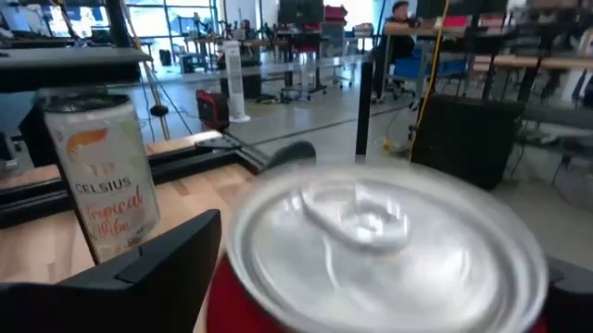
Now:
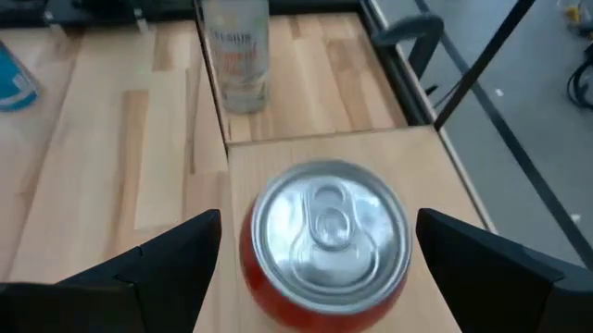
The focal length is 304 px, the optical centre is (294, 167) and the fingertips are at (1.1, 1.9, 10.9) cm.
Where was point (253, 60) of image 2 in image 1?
[139, 207]
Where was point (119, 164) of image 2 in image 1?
out of view
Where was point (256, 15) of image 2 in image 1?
[132, 154]
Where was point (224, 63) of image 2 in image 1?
[102, 221]
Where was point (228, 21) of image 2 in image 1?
[99, 169]
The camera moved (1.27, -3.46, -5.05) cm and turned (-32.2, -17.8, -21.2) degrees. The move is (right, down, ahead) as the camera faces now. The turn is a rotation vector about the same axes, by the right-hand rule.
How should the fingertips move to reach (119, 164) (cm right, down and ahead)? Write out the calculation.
Same point in image 1: out of view, so can't triangulate
Depth by eye ~ 30.2 cm
Right of the camera ~ -17.6 cm
Down from the camera ~ -0.3 cm
From the fingertips = (right, down, depth) - fingertips = (-17.6, -0.3, 30.2) - (1.1, 1.9, 10.9) = (-18.7, -2.2, 19.3) cm
Would the fingertips close on that exact spot? no
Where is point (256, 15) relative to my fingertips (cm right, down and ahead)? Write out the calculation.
Same point in image 1: (132, 154)
Lens distortion: small
Corrected for the turn = (132, 154) rotated by (32.2, 17.8, 21.2) degrees = (266, -81)
Parallax in y = -81 - 15 = -96 px
Pixels from centre = -81 - 167 = -248 px
Depth = (focal length * move down - pixels from centre * move ahead) / parallax = (304 * (-3.46) - (-248) * (-5.05)) / (-96) = (-1051.84 - 1252.4) / (-96) = -2304.24 / (-96) = 24.0 cm
Right of the camera ~ -3.0 cm
Down from the camera ~ -12.2 cm
From the fingertips = (right, down, depth) - fingertips = (-3.0, -12.2, 24.0) - (1.1, 1.9, 10.9) = (-4.1, -14.1, 13.1) cm
Would the fingertips close on that exact spot? no
